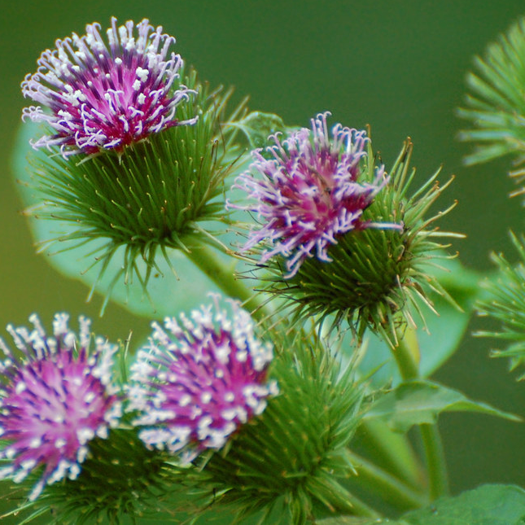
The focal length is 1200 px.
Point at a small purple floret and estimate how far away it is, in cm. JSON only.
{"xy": [43, 401], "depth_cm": 12.5}
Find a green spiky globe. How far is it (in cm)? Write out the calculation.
Pixel: (144, 188)
Endpoints: (60, 236), (239, 113)
Size in the image = sqrt((239 - 60)^2 + (236 - 113)^2) = 217 px
Real size: about 2.6 cm
Depth = focal length * real size / size in the image = 1200 * 2.6 / 217 = 14.4 cm
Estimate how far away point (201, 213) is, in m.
0.144
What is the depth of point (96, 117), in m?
0.137
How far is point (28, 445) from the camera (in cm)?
12.3
